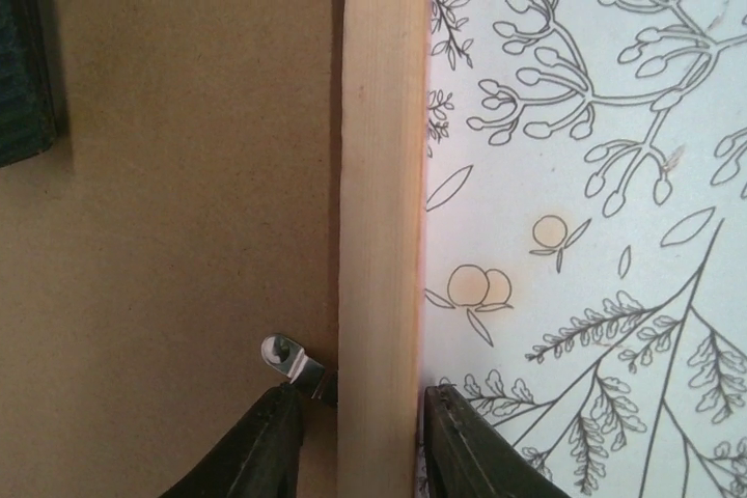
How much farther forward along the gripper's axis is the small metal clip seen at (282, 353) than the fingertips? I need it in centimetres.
Approx. 1.3 cm.

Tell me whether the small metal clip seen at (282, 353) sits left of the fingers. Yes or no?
Yes

